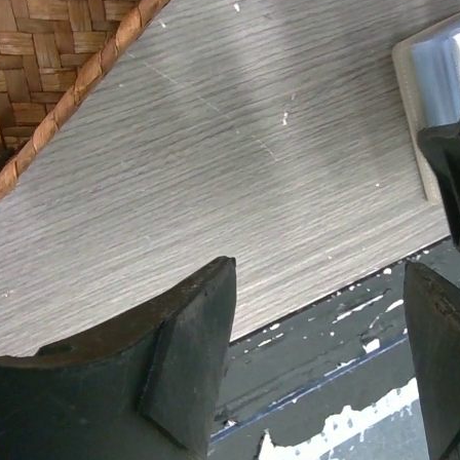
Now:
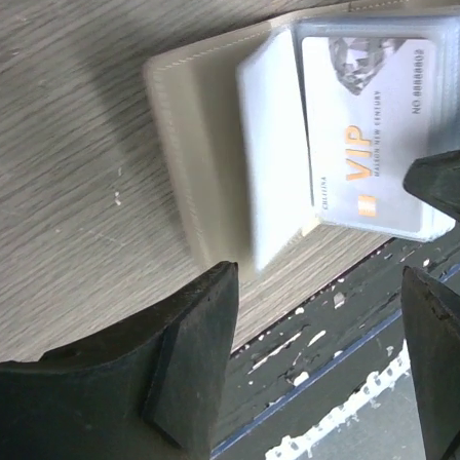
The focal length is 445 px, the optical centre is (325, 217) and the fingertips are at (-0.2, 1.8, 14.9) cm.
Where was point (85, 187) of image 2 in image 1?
[267, 102]
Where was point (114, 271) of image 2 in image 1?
[263, 182]
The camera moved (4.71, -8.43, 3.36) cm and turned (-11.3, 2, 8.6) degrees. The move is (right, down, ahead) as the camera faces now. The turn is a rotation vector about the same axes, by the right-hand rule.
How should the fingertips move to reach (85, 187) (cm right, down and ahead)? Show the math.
Match in image 1: (267, 102)
Lens distortion: small
Corrected for the turn = (267, 102) rotated by (11.3, -2, -8.6) degrees = (221, 14)
Disparity in y = 14 - 187 = -173 px
Pixels from centre = 14 - 217 = -203 px
Depth = (focal length * move down - pixels from centre * move ahead) / disparity = (445 * (-8.43) - (-203) * 3.36) / (-173) = (-3751.35 - (-682.08)) / (-173) = -3069.27 / (-173) = 17.7 cm
Right of the camera = (x - centre x) * depth / focal length = (85 - 325) * 17.7 / 445 = -9.5 cm
Down from the camera = (y - centre y) * depth / focal length = (187 - 217) * 17.7 / 445 = -1.2 cm
Offset = (right, down, depth) - fingertips = (-9.5, -1.2, 17.7) - (-0.2, 1.8, 14.9) = (-9.3, -3.0, 2.8) cm
Between the fingers? no
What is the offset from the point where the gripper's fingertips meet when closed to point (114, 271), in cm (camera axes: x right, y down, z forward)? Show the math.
Match in image 1: (263, 182)
Lens distortion: small
Corrected for the turn = (263, 182) rotated by (11.3, -2, -8.6) degrees = (233, 102)
Disparity in y = 102 - 271 = -169 px
Pixels from centre = 102 - 217 = -115 px
Depth = (focal length * move down - pixels from centre * move ahead) / disparity = (445 * (-8.43) - (-115) * 3.36) / (-169) = (-3751.35 - (-386.4)) / (-169) = -3364.95 / (-169) = 19.9 cm
Right of the camera = (x - centre x) * depth / focal length = (114 - 325) * 19.9 / 445 = -9.4 cm
Down from the camera = (y - centre y) * depth / focal length = (271 - 217) * 19.9 / 445 = 2.4 cm
Offset = (right, down, depth) - fingertips = (-9.4, 2.4, 19.9) - (-0.2, 1.8, 14.9) = (-9.2, 0.6, 5.0) cm
Between the fingers? no
